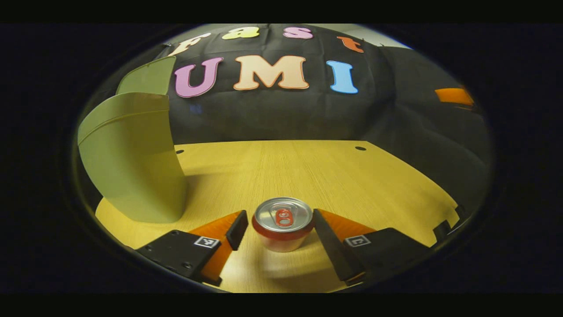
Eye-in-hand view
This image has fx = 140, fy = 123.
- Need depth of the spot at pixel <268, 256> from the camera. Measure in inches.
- 6 inches
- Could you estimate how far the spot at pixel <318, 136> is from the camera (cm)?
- 78 centimeters
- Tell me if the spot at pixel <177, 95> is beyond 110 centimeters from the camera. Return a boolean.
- False
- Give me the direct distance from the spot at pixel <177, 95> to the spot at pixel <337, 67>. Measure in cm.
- 90 centimeters
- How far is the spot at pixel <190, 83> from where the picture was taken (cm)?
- 52 centimeters
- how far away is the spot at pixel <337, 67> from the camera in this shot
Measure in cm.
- 53 centimeters
